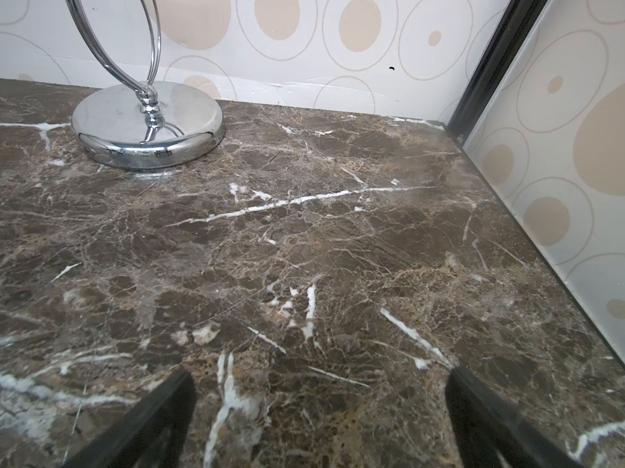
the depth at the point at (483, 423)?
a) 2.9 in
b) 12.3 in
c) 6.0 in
a)
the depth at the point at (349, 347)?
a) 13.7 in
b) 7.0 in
b)
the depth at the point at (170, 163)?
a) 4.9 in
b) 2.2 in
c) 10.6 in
c)
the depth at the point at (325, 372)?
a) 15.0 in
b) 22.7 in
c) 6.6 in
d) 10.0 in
c)
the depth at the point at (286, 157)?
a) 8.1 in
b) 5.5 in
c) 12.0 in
c)
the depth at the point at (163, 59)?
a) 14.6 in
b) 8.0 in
a)
